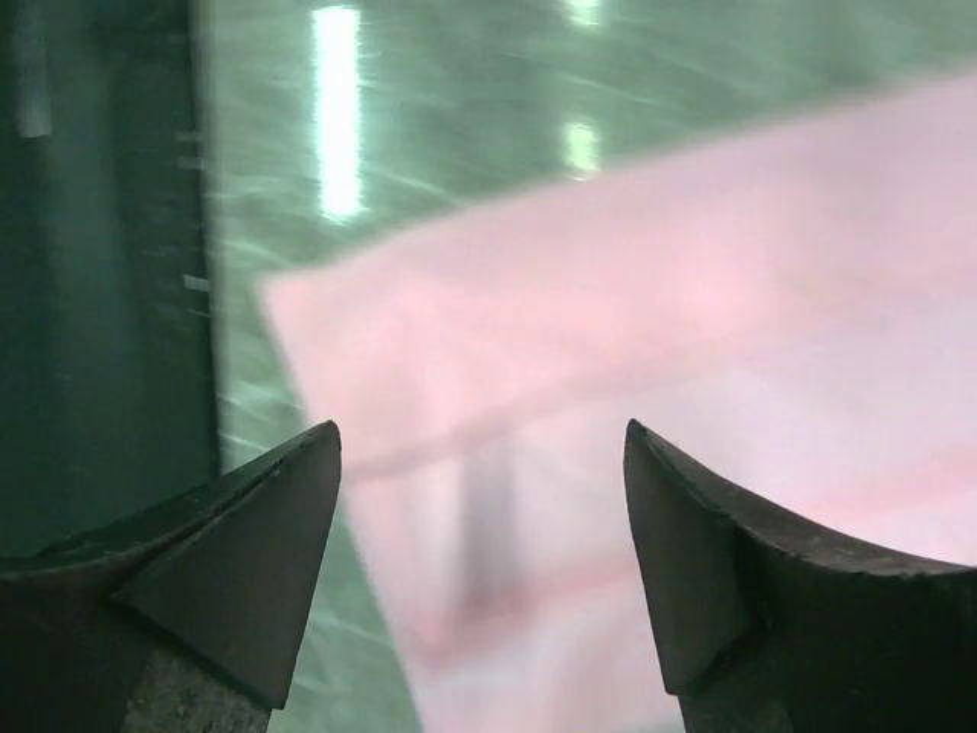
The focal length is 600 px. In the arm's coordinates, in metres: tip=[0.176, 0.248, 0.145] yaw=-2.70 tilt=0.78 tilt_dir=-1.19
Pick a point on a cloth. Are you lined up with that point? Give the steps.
Cloth: pixel (757, 293)
Where the gripper would land, going straight down: (477, 375)
Error right in the picture ≈ 0.132 m
Error up in the picture ≈ 0.037 m
Picture right, in the arm's axes = (cos(yaw), sin(yaw)) = (cos(-2.70), sin(-2.70)) = (-0.904, -0.427)
Picture up, in the arm's axes = (-sin(yaw), cos(yaw)) = (0.427, -0.904)
Move = error right × picture right + error up × picture up = 0.132 × (-0.904, -0.427) + 0.037 × (0.427, -0.904) = (-0.104, -0.090) m
Goal = tip + move = (0.176, 0.248) + (-0.104, -0.090) = (0.072, 0.158) m
Length of the move = √((-0.104)² + (-0.090)²) = 0.138 m
Lined up (within 0.02 m)? 0.138 ≥ 0.02, so no
